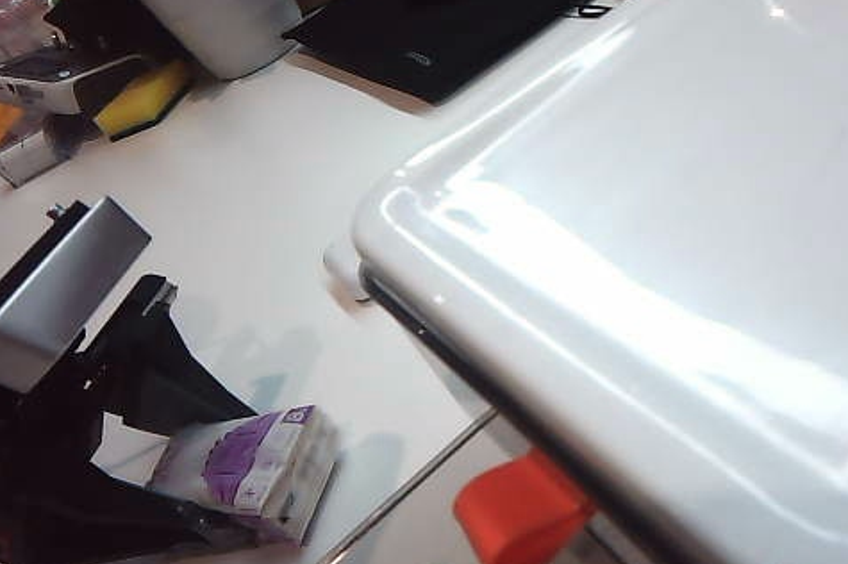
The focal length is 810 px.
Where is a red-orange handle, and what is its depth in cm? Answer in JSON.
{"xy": [518, 514], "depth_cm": 12.3}
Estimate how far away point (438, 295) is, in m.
0.126
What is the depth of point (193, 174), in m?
0.710
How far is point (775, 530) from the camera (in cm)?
7.5
